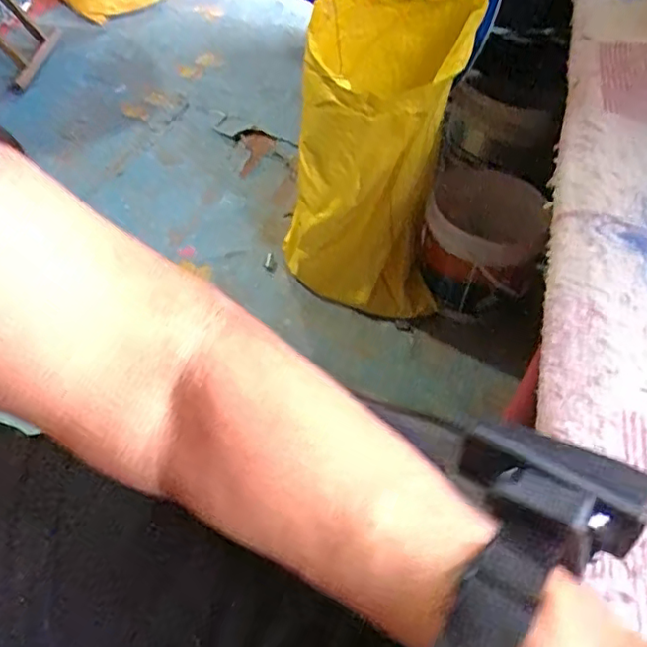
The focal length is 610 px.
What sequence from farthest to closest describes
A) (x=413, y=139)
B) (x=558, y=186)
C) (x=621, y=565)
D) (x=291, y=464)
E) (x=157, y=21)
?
(x=157, y=21), (x=413, y=139), (x=558, y=186), (x=621, y=565), (x=291, y=464)

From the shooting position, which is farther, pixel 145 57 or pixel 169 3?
pixel 169 3

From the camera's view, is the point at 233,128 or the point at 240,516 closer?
the point at 240,516

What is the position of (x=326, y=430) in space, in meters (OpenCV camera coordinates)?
(0.001, 0.041, 0.232)

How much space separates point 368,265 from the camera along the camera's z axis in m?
1.013

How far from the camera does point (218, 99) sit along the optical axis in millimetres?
1443

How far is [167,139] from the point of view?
4.384 feet

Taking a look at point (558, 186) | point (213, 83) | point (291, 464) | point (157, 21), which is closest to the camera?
point (291, 464)

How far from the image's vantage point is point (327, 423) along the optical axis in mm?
234

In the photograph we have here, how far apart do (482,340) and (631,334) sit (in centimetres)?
67.4

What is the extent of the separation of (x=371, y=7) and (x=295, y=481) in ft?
2.710

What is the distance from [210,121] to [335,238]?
593 mm

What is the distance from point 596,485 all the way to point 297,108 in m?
1.393

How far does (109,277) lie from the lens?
0.225m

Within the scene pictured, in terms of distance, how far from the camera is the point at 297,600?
43.2 centimetres

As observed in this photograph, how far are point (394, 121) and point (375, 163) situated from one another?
71 mm

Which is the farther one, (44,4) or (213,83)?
(44,4)

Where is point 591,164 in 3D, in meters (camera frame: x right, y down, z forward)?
(0.223, -0.132, 0.502)

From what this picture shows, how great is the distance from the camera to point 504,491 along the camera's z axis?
219 millimetres

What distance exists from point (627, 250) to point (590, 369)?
138 mm

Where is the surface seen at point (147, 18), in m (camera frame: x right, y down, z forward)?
(-0.464, -0.806, 1.631)

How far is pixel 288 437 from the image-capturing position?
225mm

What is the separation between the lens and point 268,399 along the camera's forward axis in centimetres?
23.3
